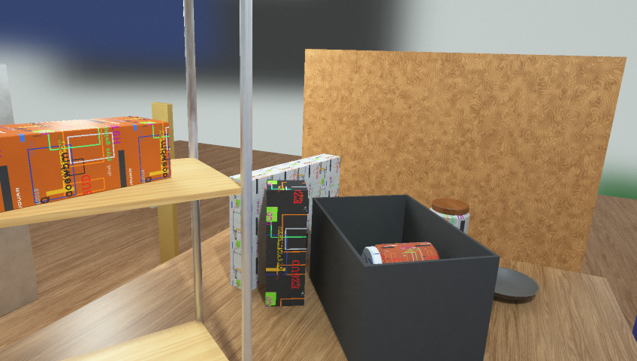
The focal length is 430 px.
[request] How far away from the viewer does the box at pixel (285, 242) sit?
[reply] 73.3 cm
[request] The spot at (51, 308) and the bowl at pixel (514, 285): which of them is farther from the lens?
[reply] the spot at (51, 308)
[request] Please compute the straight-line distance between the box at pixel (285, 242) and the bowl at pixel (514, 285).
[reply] 48.4 cm
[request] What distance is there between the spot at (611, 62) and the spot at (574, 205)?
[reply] 38.7 cm
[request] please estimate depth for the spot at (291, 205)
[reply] 71.7 cm
